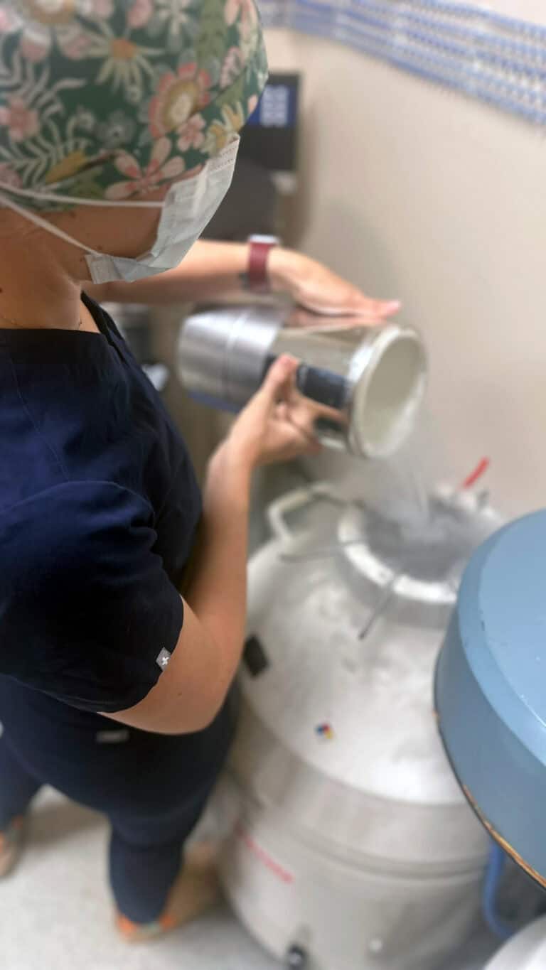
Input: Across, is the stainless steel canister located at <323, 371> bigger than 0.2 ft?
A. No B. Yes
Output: B
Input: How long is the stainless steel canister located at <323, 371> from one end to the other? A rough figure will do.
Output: 1 ft.
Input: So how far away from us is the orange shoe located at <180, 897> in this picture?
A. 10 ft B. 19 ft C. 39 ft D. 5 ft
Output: D
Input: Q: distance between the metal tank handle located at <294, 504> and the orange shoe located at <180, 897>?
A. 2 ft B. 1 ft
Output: A
